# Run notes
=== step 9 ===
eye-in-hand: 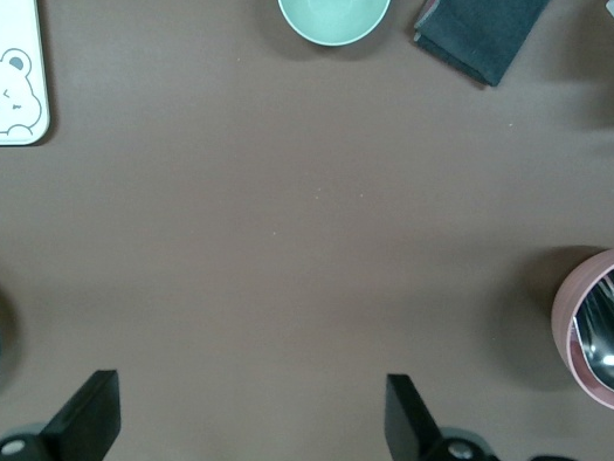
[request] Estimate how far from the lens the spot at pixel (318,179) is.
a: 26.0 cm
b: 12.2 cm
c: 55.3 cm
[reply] c: 55.3 cm
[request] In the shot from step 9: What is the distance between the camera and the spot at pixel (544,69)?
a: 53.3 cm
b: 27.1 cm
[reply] a: 53.3 cm
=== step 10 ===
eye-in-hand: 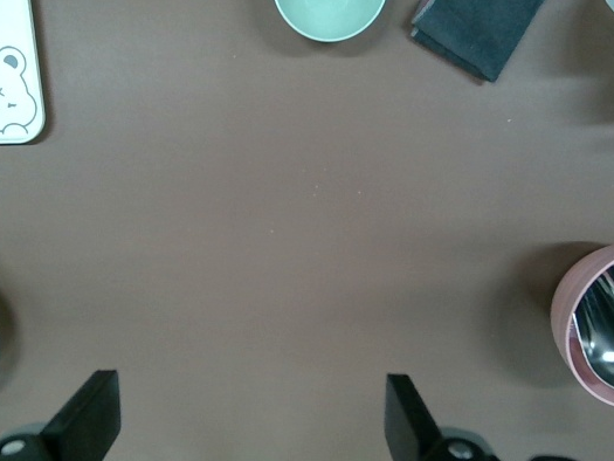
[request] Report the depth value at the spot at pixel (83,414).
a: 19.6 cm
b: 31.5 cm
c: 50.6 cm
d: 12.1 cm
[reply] d: 12.1 cm
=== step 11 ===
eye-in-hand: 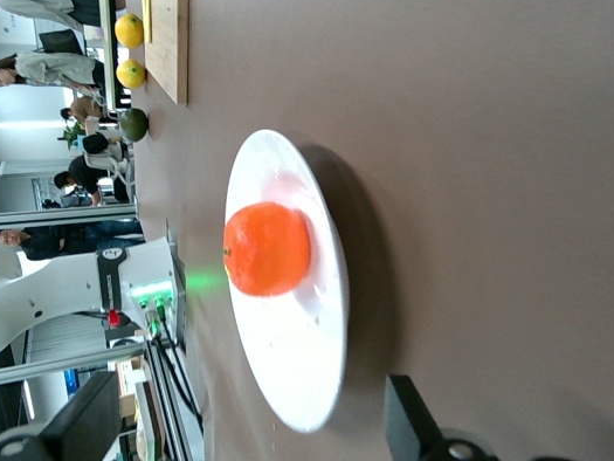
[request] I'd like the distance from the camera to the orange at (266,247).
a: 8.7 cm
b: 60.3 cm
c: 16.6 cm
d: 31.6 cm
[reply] d: 31.6 cm
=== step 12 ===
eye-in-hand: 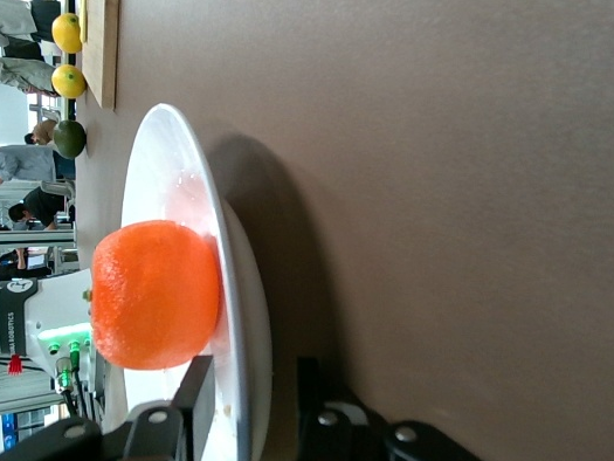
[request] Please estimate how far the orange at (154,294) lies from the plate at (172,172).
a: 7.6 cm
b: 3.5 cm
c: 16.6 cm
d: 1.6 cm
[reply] a: 7.6 cm
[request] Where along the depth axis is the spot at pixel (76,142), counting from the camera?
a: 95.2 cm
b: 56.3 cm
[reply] a: 95.2 cm
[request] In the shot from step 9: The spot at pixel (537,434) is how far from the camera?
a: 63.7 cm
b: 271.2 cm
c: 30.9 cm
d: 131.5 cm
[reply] a: 63.7 cm
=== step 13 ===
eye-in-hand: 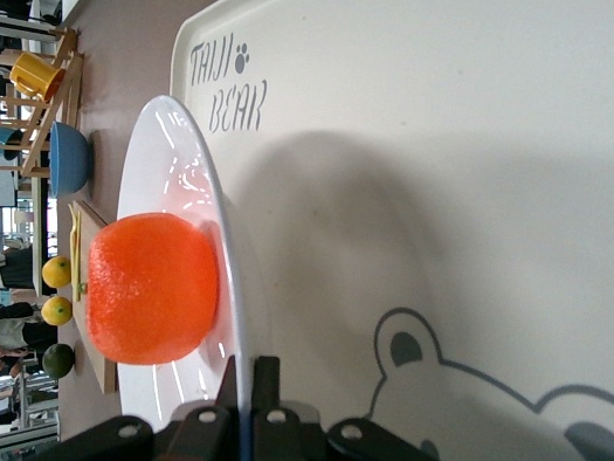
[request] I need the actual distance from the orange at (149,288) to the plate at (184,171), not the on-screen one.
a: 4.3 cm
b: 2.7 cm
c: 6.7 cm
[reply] c: 6.7 cm
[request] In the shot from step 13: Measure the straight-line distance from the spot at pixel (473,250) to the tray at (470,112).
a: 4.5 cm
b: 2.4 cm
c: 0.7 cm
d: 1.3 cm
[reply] a: 4.5 cm
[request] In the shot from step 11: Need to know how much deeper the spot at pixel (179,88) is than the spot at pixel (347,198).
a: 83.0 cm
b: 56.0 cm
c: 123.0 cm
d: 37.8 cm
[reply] d: 37.8 cm
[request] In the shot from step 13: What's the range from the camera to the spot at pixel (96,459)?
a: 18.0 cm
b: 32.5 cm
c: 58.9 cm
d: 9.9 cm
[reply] d: 9.9 cm
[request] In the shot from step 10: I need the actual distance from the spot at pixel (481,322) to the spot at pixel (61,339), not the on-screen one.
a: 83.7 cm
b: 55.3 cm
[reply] b: 55.3 cm
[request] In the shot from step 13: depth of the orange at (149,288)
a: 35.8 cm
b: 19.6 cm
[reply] b: 19.6 cm
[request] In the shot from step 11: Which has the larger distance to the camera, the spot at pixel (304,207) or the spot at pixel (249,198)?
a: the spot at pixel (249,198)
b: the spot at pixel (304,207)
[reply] a: the spot at pixel (249,198)
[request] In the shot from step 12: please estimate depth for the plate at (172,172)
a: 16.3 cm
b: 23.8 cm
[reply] b: 23.8 cm
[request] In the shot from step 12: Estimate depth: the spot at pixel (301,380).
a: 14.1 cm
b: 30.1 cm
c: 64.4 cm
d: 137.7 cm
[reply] a: 14.1 cm
